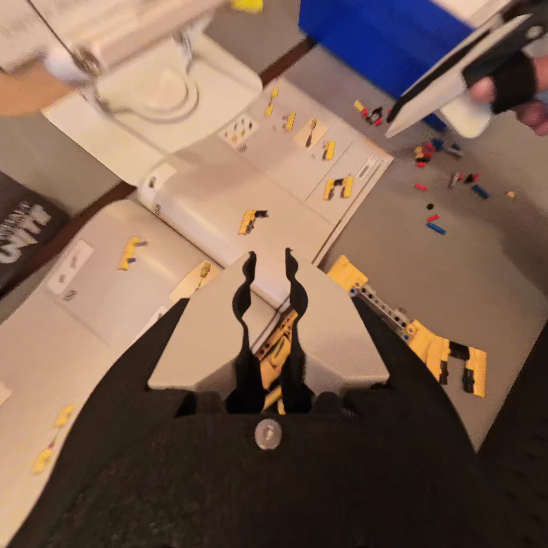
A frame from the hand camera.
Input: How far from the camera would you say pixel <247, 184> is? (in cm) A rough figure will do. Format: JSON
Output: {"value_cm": 26}
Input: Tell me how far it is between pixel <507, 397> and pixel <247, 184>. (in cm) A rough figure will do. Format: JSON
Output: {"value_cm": 38}
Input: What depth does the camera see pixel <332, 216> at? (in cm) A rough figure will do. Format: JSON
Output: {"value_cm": 28}
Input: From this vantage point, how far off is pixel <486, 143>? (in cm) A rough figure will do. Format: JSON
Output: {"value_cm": 34}
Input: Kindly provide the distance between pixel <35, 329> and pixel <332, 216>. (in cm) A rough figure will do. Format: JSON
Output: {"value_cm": 32}
